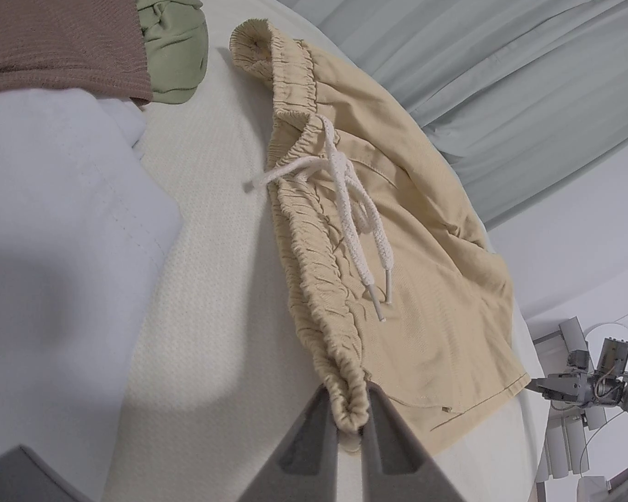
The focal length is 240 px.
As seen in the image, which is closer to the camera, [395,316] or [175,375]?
[175,375]

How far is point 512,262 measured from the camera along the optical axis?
162.3 centimetres

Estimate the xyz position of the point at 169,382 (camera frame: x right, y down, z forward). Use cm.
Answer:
(-4.9, 4.3, 6.7)

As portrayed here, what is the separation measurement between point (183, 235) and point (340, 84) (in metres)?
0.14

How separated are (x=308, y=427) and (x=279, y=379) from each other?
31 millimetres

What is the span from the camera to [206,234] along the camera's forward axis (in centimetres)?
10.3

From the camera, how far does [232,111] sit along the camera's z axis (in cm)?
15.4

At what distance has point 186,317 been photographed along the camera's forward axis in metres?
0.08

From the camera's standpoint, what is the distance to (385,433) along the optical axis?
0.06m

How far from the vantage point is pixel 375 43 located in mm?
823

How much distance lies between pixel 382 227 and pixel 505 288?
1.070ft

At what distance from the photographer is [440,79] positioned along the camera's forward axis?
940mm

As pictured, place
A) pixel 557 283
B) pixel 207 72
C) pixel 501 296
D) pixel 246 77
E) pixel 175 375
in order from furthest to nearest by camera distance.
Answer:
1. pixel 557 283
2. pixel 501 296
3. pixel 246 77
4. pixel 207 72
5. pixel 175 375

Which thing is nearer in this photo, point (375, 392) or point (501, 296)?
point (375, 392)

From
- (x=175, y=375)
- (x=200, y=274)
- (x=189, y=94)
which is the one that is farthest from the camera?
(x=189, y=94)

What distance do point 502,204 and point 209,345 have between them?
7.462 feet

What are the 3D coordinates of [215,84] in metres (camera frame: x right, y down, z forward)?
(-0.078, -0.126, 0.156)

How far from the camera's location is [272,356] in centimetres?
9.4

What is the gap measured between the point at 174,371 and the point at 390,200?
0.19 m

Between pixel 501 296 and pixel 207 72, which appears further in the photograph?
pixel 501 296

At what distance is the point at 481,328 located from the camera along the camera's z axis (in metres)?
0.26

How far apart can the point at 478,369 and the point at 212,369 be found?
0.26m

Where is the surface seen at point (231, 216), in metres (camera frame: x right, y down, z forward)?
(-0.041, -0.017, 0.116)
